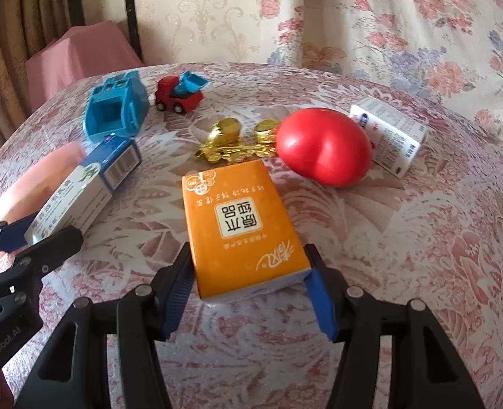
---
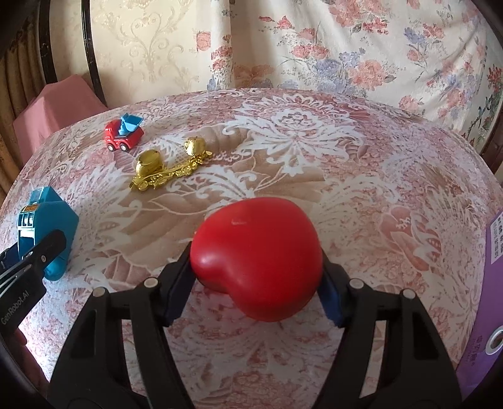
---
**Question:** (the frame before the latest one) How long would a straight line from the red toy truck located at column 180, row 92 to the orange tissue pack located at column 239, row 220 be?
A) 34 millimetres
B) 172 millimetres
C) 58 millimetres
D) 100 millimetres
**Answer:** B

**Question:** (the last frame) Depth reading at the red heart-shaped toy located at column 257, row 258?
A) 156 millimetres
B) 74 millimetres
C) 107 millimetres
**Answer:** B

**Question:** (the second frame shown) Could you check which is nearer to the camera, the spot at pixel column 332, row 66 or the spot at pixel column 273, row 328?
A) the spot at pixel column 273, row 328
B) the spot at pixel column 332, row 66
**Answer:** A

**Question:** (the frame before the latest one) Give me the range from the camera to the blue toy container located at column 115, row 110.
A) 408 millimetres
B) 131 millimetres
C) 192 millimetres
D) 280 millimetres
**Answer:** C

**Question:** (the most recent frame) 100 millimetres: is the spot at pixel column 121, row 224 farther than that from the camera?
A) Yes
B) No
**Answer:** A

